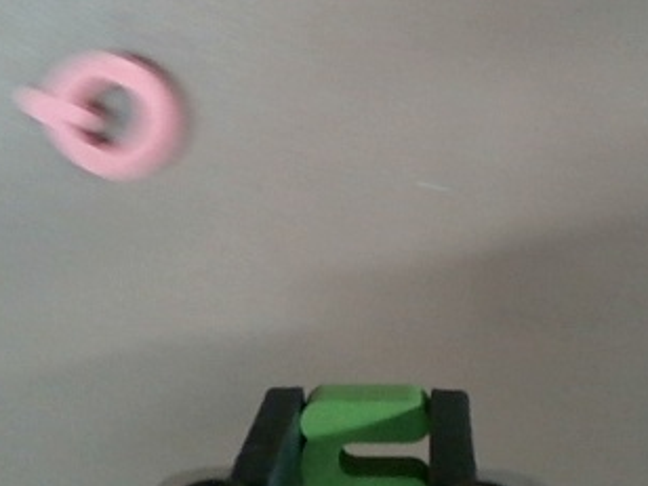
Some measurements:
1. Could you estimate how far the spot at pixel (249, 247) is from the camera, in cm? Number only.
23.7
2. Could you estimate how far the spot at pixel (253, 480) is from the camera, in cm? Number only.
13.2
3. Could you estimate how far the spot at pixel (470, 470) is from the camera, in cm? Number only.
13.3
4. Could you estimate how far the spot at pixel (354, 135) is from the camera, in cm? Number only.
22.5
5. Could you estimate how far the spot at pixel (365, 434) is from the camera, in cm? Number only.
15.5
